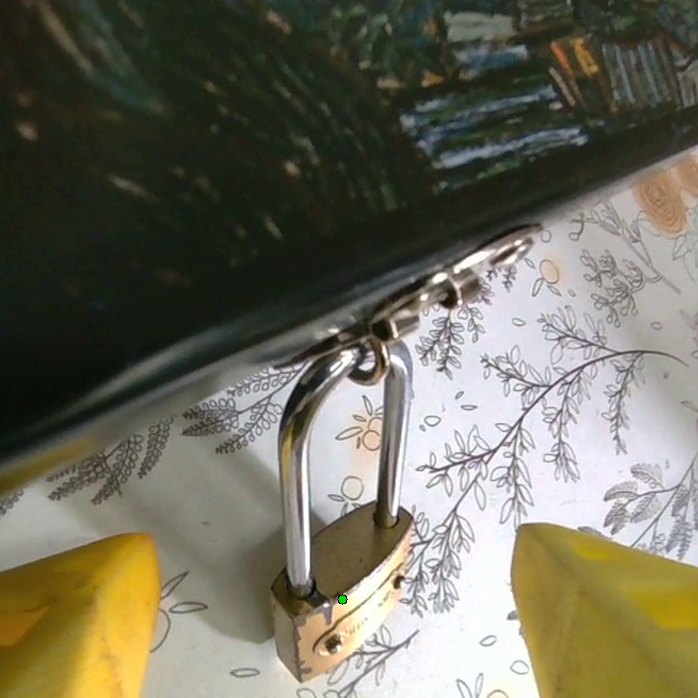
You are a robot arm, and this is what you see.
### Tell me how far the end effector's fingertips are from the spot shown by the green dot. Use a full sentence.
Right now, the spot shown by the green dot is 0.9 cm from the gripper tips.

